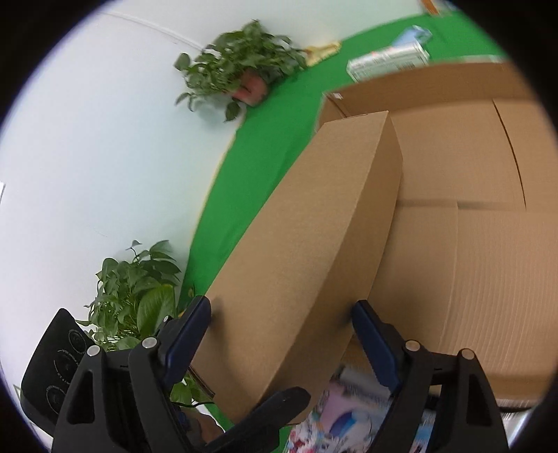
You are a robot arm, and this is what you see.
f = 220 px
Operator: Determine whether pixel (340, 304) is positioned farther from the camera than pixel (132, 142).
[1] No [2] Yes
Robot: 1
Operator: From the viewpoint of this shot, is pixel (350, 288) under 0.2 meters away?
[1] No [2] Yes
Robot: 2
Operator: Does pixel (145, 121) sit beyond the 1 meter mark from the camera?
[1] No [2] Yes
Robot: 1
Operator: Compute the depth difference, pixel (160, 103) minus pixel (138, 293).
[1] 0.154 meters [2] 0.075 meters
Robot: 1
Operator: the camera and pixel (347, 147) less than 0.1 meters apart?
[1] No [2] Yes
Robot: 1
